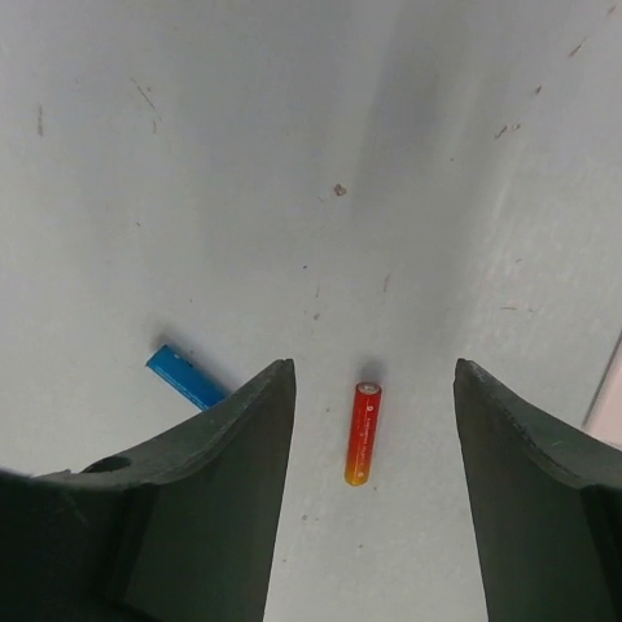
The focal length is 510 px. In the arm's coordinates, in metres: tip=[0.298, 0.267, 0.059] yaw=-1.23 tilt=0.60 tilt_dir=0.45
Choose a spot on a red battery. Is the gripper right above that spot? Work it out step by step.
Red battery: at (367, 391)
Where the gripper would land: (383, 326)
Offset right in the picture ≈ -0.006 m
Offset up in the picture ≈ -0.025 m
Picture right, in the arm's axes = (cos(yaw), sin(yaw)) = (cos(-1.23), sin(-1.23)) = (0.334, -0.942)
Picture up, in the arm's axes = (-sin(yaw), cos(yaw)) = (0.942, 0.334)
Move = offset right * picture right + offset up * picture up = -0.006 * (0.334, -0.942) + (-0.025) * (0.942, 0.334) = (-0.026, -0.003) m
New position = tip + move = (0.298, 0.267) + (-0.026, -0.003) = (0.272, 0.264) m
Length of the move = sqrt((-0.026)^2 + (-0.003)^2) = 0.026 m
Lined up (within 0.02 m)? 0.026 >= 0.02, so no
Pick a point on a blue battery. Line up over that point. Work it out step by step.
Blue battery: at (169, 363)
Where the gripper would land: (383, 326)
Offset right in the picture ≈ -0.081 m
Offset up in the picture ≈ -0.014 m
Picture right, in the arm's axes = (cos(yaw), sin(yaw)) = (cos(-1.23), sin(-1.23)) = (0.334, -0.942)
Picture up, in the arm's axes = (-sin(yaw), cos(yaw)) = (0.942, 0.334)
Move = offset right * picture right + offset up * picture up = -0.081 * (0.334, -0.942) + (-0.014) * (0.942, 0.334) = (-0.040, 0.072) m
New position = tip + move = (0.298, 0.267) + (-0.040, 0.072) = (0.258, 0.339) m
Length of the move = sqrt((-0.040)^2 + 0.072^2) = 0.082 m
Lined up before the move (within 0.02 m)? 0.082 >= 0.02, so no
